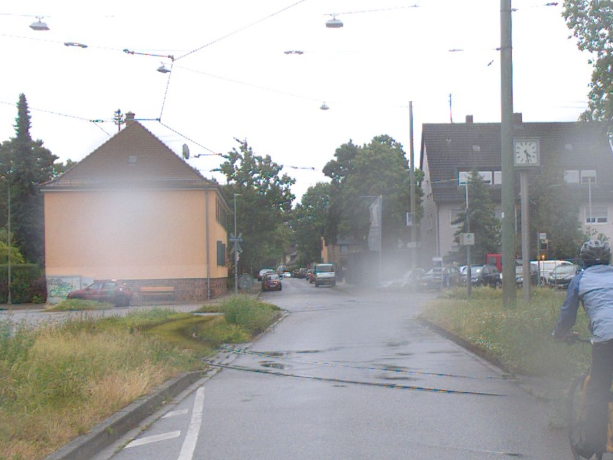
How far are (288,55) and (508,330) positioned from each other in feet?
24.4

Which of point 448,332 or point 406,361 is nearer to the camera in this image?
point 406,361

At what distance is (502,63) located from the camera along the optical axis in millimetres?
23942

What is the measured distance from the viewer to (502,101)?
940 inches

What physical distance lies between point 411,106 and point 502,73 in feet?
145

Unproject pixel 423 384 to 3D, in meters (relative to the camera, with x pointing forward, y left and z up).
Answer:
(13.26, -1.51, -1.90)

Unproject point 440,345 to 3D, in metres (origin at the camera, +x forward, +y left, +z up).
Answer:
(20.46, -2.67, -2.19)

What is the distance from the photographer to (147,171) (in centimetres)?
6621

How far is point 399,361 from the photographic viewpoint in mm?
16871

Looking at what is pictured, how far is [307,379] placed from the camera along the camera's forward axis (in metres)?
14.7

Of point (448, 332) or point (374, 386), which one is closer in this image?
point (374, 386)

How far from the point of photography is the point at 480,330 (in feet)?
65.7

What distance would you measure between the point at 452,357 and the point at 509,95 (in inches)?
340

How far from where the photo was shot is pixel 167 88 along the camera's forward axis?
6786mm

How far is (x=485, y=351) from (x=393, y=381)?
13.7 ft

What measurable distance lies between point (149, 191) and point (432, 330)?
134 feet

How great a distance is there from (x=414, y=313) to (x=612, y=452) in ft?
84.6

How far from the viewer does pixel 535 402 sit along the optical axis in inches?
423

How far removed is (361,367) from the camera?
15429mm

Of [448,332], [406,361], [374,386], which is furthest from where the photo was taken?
[448,332]

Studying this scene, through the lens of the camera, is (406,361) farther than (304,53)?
No

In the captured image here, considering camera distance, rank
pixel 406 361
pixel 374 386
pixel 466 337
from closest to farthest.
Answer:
pixel 374 386 < pixel 406 361 < pixel 466 337

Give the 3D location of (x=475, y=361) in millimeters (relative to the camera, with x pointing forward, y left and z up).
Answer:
(16434, -2705, -2005)
